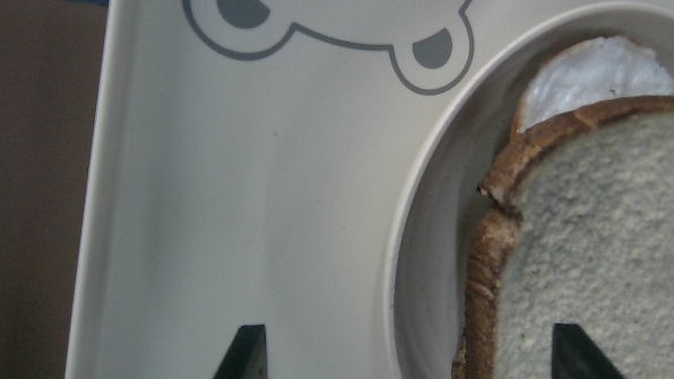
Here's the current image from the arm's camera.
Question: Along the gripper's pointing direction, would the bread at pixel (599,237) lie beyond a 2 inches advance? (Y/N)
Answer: N

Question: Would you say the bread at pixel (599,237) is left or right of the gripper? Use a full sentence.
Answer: To bring the tool in line with the bread at pixel (599,237), nudge it right.

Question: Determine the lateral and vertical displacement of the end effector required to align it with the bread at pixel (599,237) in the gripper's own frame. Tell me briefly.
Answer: Move the gripper 2.7 inches right and 1.1 inches up.

